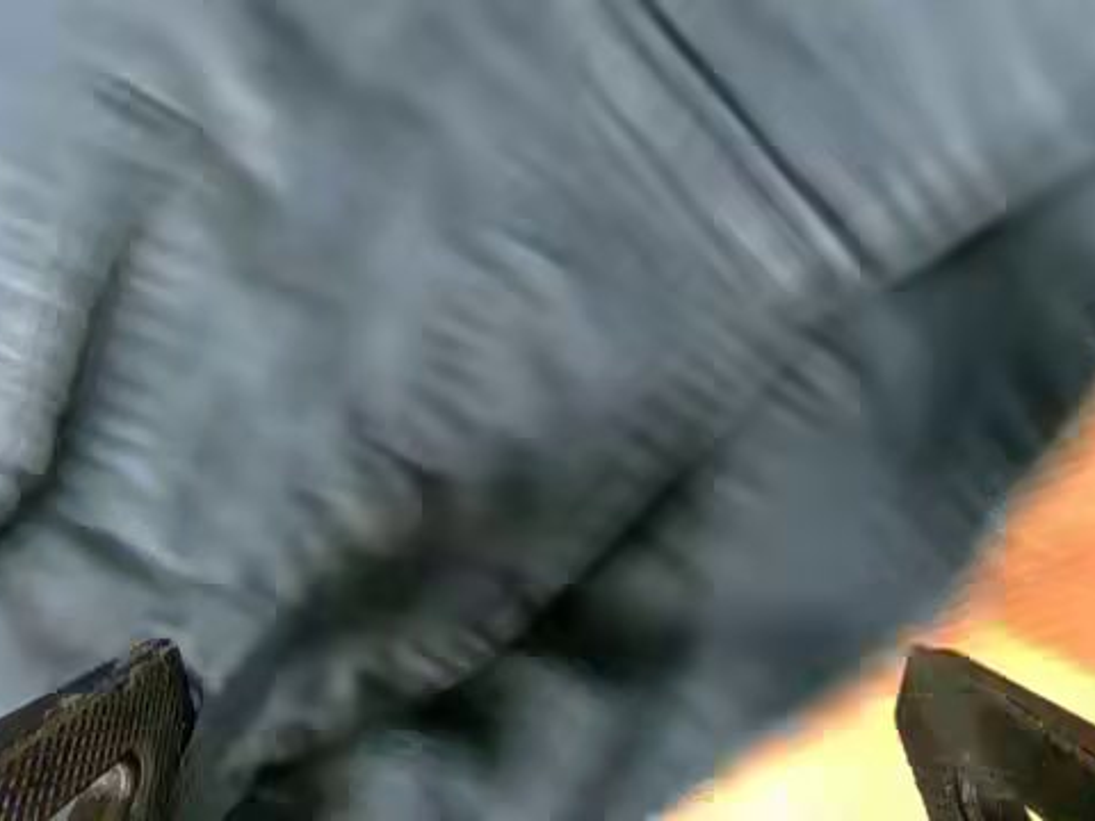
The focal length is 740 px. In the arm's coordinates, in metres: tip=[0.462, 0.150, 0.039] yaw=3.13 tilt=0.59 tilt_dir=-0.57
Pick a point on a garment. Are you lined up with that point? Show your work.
Garment: pixel (473, 354)
Spot straight below the gripper: (690, 568)
Error right in the picture ≈ -0.047 m
Error up in the picture ≈ 0.038 m
Picture right, in the arm's axes = (cos(yaw), sin(yaw)) = (cos(3.13), sin(3.13)) = (-1.000, 0.012)
Picture up, in the arm's axes = (-sin(yaw), cos(yaw)) = (-0.012, -1.000)
Move = error right × picture right + error up × picture up = -0.047 × (-1.000, 0.012) + 0.038 × (-0.012, -1.000) = (0.047, -0.039) m
New position = tip + move = (0.462, 0.150) + (0.047, -0.039) = (0.509, 0.111) m
Distance to move = √(0.047² + (-0.039)²) = 0.061 m
Lined up (within 0.02 m)? 0.061 ≥ 0.02, so no
